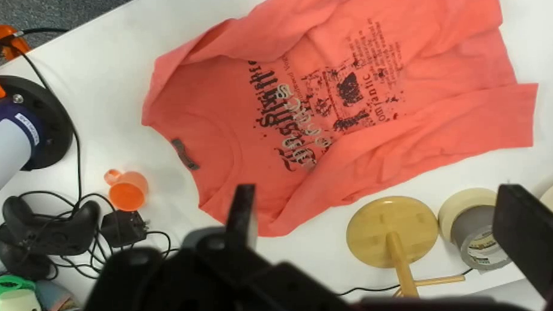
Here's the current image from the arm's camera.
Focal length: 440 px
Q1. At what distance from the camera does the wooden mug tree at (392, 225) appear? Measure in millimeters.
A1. 788mm

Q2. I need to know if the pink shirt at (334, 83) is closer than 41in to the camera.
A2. yes

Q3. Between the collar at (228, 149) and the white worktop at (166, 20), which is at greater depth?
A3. the collar

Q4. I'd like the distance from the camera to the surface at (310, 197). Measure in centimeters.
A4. 72.7cm

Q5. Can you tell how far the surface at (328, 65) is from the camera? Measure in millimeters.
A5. 643mm

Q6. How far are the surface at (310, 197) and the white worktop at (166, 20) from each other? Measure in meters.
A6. 0.350m

